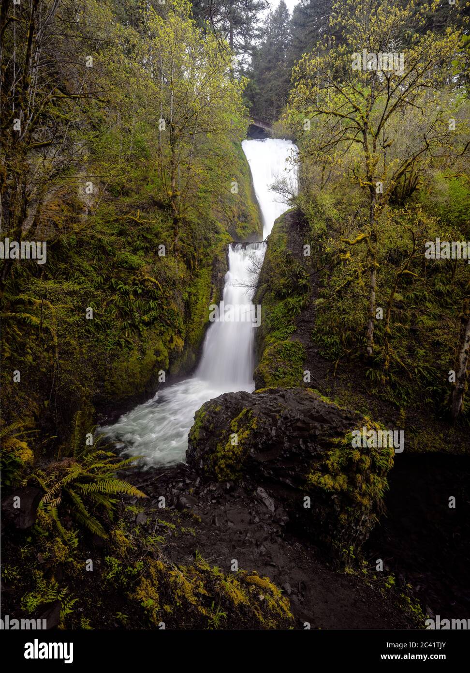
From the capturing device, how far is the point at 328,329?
32.1ft

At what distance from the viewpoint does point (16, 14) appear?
570 centimetres

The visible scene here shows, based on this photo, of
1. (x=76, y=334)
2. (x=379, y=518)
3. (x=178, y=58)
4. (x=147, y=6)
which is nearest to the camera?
(x=379, y=518)

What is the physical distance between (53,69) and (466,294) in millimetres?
13005

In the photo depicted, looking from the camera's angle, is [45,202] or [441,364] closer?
[45,202]

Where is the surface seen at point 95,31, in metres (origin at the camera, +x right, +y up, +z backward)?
(-4.81, 10.46, -9.30)

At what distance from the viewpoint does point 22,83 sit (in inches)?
167

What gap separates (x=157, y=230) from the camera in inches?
447

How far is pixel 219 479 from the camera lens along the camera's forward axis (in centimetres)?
549

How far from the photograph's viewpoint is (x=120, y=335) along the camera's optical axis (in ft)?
29.3

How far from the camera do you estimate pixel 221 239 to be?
14.9m

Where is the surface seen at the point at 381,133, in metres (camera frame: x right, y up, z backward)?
(6.99, 9.66, -12.88)

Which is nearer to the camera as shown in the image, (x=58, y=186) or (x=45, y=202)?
(x=58, y=186)

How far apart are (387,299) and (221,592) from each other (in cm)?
963

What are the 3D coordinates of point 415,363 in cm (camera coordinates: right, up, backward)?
(580, -86, -870)

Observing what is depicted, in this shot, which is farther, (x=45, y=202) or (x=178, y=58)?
(x=178, y=58)

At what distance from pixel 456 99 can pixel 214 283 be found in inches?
555

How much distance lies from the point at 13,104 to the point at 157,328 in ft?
21.9

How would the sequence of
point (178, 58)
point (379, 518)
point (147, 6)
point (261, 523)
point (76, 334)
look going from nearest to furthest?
point (261, 523) → point (379, 518) → point (76, 334) → point (178, 58) → point (147, 6)

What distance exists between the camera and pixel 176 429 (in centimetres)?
854

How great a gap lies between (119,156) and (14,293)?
6.58 metres

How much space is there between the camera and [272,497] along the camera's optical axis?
16.5ft

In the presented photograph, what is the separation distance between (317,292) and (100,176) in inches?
325
